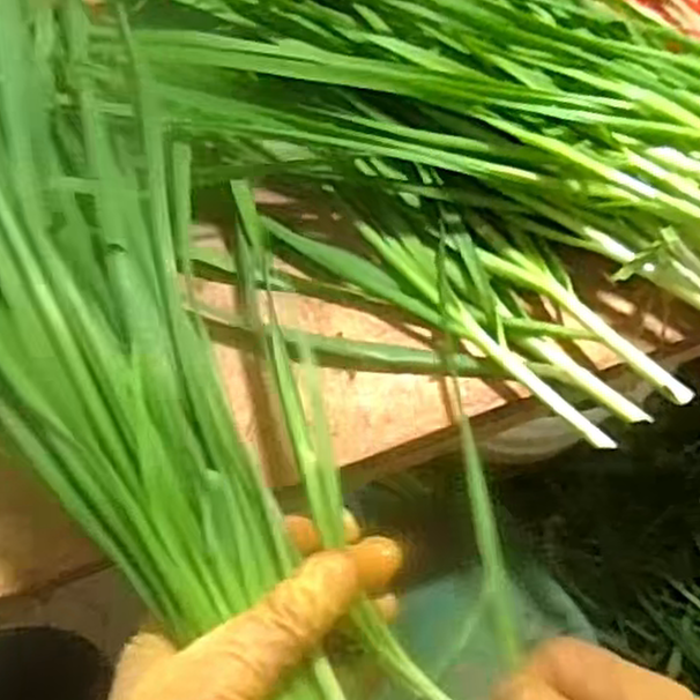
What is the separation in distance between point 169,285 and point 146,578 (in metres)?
0.109

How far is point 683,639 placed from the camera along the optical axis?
71.1 cm

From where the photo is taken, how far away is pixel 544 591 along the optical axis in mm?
453

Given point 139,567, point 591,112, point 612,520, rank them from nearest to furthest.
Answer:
point 139,567, point 591,112, point 612,520

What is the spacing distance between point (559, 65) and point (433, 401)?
0.160 metres

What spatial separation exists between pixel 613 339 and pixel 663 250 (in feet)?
0.144

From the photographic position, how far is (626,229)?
374 millimetres

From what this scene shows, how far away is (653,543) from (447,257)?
0.561 metres

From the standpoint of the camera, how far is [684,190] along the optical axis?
1.145 feet

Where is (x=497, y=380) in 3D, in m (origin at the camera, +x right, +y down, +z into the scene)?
(0.063, 0.013, 0.366)

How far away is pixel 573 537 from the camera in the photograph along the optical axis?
890 millimetres

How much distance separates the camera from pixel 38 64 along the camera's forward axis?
37.4 centimetres

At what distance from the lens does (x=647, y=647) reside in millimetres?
714

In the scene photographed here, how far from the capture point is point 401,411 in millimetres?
366

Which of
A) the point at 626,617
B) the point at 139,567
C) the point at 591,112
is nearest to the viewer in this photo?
the point at 139,567

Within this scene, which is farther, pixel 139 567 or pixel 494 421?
pixel 494 421

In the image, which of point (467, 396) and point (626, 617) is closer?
point (467, 396)

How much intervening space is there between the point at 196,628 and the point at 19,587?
9.1 centimetres

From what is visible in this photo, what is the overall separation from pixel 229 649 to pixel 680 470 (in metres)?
0.787

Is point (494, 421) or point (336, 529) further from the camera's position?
point (494, 421)

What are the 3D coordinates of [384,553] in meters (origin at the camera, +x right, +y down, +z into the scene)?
(0.013, 0.070, 0.304)

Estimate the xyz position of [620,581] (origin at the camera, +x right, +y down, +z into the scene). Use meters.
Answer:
(0.250, 0.211, 0.791)

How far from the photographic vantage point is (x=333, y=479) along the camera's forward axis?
0.316m
